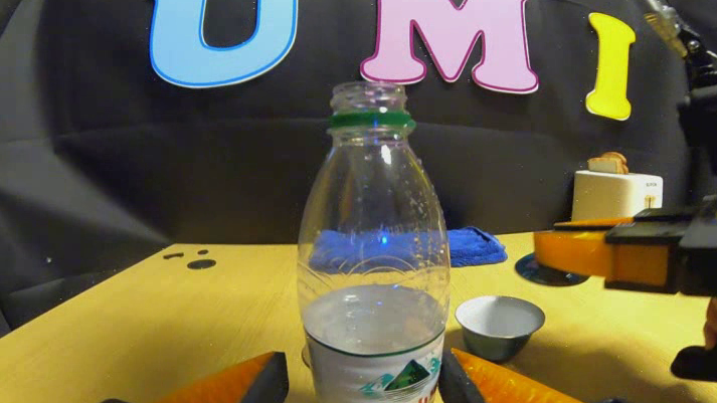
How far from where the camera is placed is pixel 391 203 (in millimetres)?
107

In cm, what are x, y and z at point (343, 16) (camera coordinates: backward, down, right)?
(-46.7, -36.1, -2.4)

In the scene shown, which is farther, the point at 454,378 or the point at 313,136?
the point at 313,136

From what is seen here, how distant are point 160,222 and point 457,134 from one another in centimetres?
62.1

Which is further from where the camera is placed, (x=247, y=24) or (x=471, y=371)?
(x=247, y=24)

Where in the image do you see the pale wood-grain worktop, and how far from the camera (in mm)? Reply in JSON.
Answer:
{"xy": [183, 323], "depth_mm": 323}

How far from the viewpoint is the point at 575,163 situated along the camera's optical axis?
60.7cm

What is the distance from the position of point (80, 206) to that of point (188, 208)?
11.67 inches

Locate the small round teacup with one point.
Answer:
(498, 327)

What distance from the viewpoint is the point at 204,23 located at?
1.433ft

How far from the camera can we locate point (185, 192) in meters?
0.555

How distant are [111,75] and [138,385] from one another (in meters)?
0.610

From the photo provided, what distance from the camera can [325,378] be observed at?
0.113 meters

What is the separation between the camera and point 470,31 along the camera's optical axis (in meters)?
0.490

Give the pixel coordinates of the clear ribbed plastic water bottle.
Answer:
(371, 283)

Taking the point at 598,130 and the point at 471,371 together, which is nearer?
the point at 471,371

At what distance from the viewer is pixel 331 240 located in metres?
0.109

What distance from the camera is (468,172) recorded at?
591 mm

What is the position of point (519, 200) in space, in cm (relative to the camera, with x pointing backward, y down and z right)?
(-61.9, -0.4, 34.0)

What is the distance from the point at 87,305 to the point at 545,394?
1.758 ft
